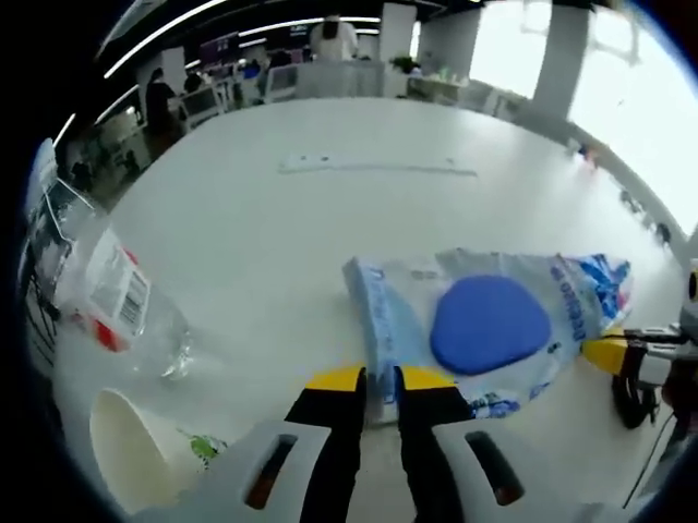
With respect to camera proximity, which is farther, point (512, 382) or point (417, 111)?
point (417, 111)

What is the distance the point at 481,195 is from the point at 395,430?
0.288 m

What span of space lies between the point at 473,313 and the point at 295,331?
0.126m

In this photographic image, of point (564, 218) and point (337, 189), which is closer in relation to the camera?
point (337, 189)

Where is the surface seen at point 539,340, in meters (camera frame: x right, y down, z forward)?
(0.131, 0.056, 0.140)

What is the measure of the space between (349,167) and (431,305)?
22.5 centimetres

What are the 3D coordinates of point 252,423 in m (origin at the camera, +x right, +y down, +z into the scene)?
(-0.074, 0.096, 0.106)

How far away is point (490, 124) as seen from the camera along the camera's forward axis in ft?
2.008

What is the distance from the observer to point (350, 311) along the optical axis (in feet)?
0.534

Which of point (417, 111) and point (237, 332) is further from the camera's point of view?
point (417, 111)

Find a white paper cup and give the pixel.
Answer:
[124,452]

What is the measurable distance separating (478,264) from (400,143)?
0.288 m

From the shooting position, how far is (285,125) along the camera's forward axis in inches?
16.64

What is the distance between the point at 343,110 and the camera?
51.0cm

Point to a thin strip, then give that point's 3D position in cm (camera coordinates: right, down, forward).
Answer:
(377, 167), at (0.8, -14.0, 29.8)

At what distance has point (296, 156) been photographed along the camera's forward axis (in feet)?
1.025

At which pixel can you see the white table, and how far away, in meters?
[326, 229], 0.213 meters

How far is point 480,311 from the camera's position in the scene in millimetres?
154

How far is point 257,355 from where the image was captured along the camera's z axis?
0.135 m

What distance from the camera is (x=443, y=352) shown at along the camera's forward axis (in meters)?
0.135
